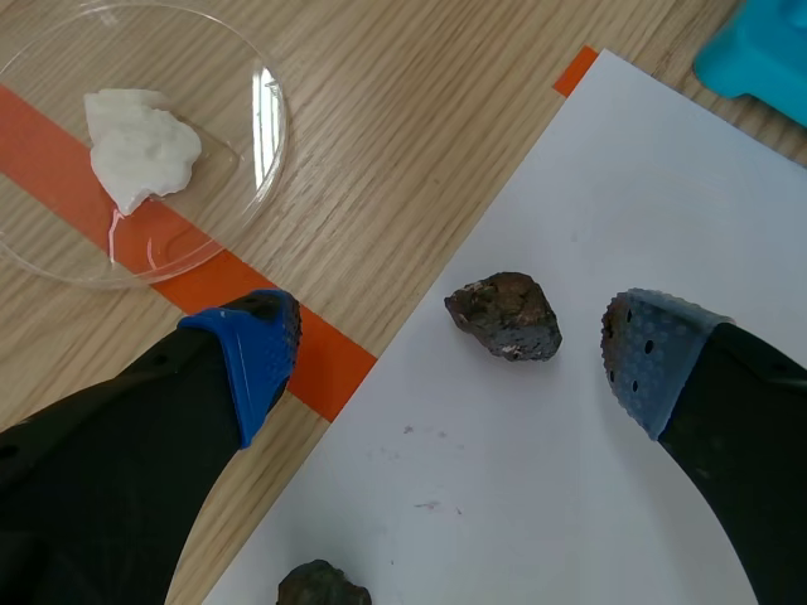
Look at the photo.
1. Toward the white paper located at [474, 478] in the image: is the dark mineral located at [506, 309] moved up or down?
Down.
2. Is the dark mineral too big across to fit between gripper fingers set to 40 millimetres? True or false?
False.
